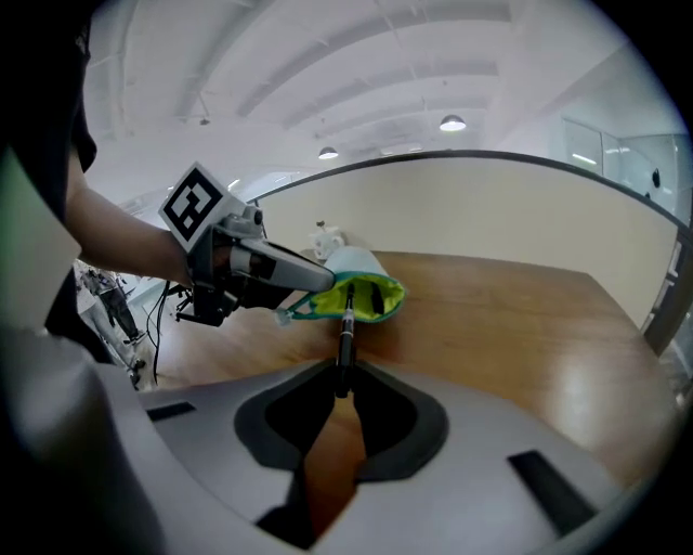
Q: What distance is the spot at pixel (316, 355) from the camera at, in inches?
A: 7.8 inches
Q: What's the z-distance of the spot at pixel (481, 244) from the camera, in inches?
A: 14.0 inches
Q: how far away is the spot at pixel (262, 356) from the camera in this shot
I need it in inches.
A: 8.0 inches
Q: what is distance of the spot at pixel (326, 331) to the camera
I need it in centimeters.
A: 23.7 centimeters
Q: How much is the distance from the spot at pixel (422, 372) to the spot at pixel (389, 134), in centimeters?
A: 603.7 centimeters
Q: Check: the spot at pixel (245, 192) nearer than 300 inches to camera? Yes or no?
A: Yes
